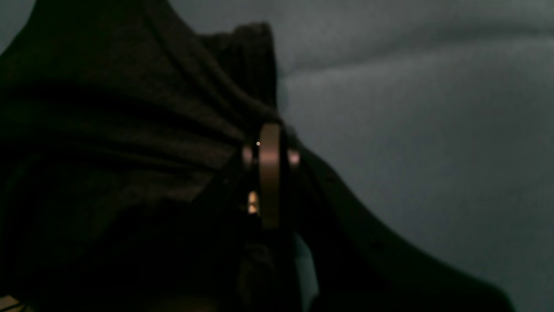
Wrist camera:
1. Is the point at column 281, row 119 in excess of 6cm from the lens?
yes
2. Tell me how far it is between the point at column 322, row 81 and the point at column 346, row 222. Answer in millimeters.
~75mm
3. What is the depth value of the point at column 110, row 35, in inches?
I'd estimate 5.2in.
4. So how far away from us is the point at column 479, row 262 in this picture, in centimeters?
Roughly 10.5cm from the viewpoint.
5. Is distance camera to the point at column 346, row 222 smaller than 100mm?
yes
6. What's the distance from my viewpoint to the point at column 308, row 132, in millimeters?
Somewhere near 121mm.
